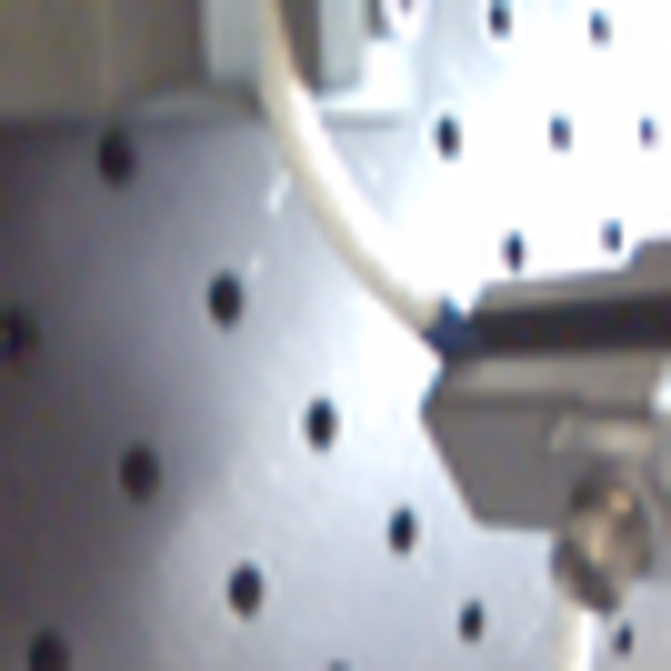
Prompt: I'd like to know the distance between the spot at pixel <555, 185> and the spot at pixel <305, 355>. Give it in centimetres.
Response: I'd say 7 cm.

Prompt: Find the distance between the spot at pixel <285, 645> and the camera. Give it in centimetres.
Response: The spot at pixel <285, 645> sits about 17 cm away.

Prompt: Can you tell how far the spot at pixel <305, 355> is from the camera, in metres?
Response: The camera is 0.17 m from the spot at pixel <305, 355>.

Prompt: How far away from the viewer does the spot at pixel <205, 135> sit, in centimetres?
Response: About 16 cm.

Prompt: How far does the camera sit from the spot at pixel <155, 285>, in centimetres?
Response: It's about 15 cm away.

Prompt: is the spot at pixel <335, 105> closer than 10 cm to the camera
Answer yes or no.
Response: No.

